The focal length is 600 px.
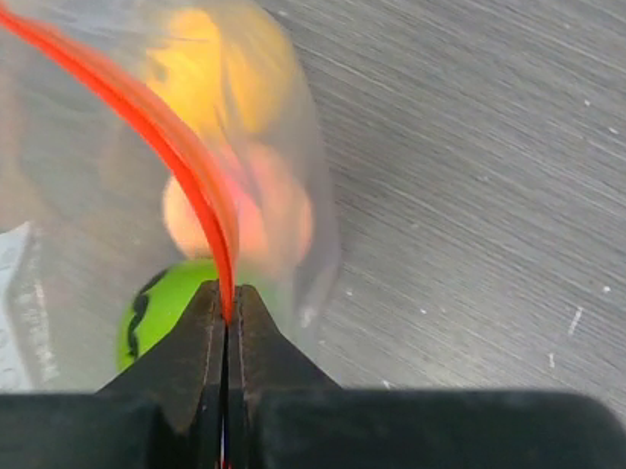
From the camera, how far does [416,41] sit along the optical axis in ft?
1.196

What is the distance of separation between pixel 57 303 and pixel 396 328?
0.216m

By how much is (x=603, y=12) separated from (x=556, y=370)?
208 millimetres

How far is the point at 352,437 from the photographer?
0.033 meters

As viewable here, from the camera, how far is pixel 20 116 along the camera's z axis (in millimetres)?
370

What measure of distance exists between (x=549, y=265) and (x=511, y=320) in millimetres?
38

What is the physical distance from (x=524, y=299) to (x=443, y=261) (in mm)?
51

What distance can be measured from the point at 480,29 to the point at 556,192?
105 mm

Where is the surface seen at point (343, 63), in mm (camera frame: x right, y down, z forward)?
(18, -104, 366)

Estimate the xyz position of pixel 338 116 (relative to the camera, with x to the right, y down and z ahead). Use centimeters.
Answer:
(1.5, -7.2, 36.6)

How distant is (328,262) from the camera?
36.8cm

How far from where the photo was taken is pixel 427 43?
0.364 m

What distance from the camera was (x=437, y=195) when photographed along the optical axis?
1.201 ft

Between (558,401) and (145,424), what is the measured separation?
0.025 metres

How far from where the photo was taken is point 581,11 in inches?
14.26

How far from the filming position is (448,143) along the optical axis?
36.5cm

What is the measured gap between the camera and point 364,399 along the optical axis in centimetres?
3.5

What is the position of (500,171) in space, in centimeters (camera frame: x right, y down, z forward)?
(10.8, -3.7, 36.5)
